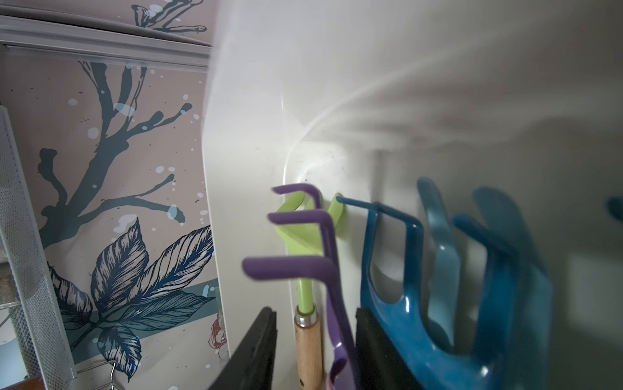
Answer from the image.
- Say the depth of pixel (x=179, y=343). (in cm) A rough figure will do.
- 51 cm
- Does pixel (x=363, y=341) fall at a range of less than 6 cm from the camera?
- no
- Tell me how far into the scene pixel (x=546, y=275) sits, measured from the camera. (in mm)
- 63 mm
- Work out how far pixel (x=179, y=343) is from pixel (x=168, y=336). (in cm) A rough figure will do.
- 3 cm
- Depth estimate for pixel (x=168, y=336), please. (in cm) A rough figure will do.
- 49 cm
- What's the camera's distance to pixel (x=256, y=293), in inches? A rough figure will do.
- 8 in
